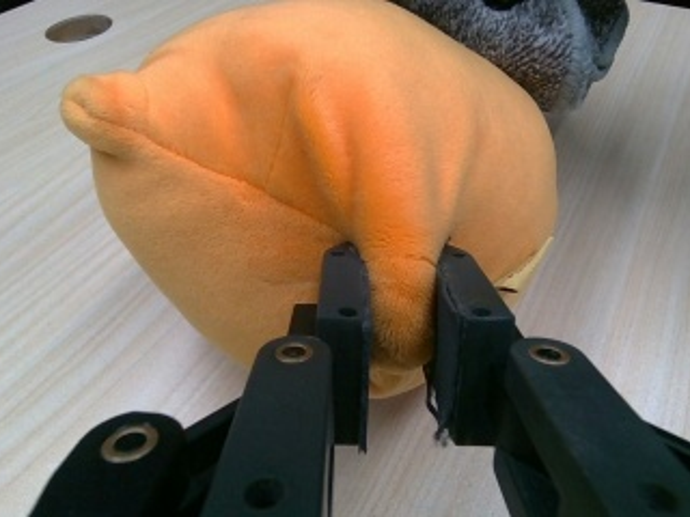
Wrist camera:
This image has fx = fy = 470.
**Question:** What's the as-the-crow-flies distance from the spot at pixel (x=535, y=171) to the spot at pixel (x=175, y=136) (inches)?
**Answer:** 3.7

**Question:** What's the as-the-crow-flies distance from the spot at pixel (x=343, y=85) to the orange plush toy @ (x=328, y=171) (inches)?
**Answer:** 0.7

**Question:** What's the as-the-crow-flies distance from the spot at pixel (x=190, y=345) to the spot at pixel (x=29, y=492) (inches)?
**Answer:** 2.5

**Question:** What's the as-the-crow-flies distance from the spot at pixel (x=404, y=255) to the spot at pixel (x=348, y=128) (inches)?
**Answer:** 1.3

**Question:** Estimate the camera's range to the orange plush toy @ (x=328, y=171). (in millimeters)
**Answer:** 95

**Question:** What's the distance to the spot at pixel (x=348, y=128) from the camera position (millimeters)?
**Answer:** 103

